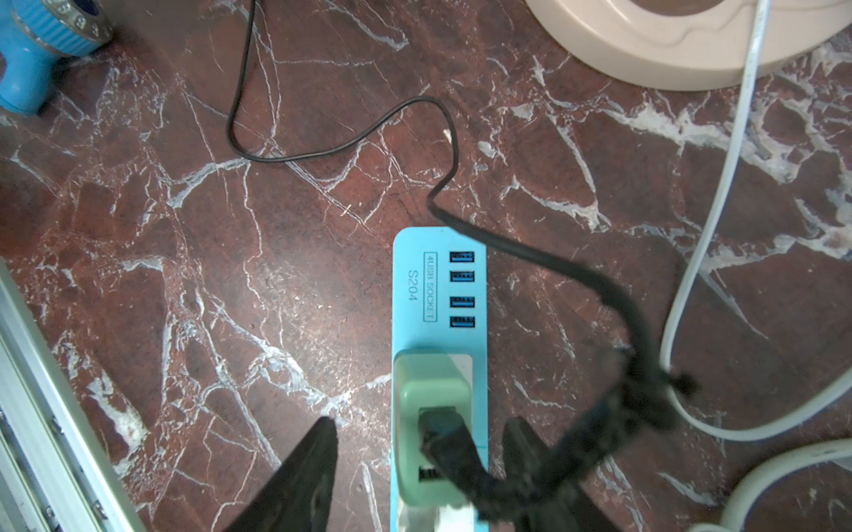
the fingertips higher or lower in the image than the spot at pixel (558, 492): Higher.
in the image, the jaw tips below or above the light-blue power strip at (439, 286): Below.
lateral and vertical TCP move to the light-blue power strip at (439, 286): 9 mm right; 8 mm up.
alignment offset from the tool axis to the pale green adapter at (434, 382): 5 mm right; 1 mm up.
